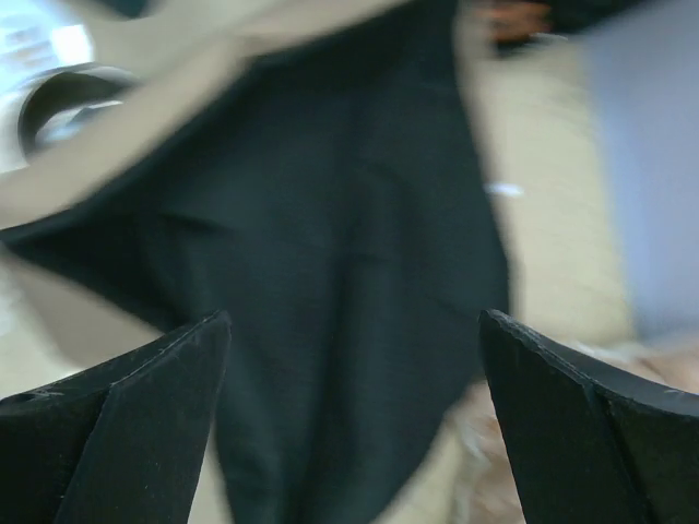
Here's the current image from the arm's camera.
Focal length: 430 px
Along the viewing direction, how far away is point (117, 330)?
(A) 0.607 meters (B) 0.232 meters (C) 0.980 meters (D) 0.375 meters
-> D
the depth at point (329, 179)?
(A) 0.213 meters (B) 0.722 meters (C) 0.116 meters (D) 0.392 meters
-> D
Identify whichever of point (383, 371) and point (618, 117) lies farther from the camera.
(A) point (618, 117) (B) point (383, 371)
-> A
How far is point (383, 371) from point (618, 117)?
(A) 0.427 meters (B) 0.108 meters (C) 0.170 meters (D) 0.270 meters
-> A
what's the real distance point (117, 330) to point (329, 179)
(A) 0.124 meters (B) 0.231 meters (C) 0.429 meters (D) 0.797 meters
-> B
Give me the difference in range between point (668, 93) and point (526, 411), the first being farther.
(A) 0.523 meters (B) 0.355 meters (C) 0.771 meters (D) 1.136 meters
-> B
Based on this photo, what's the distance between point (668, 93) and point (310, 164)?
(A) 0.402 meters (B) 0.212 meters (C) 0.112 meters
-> A
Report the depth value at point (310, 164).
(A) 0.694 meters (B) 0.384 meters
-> B
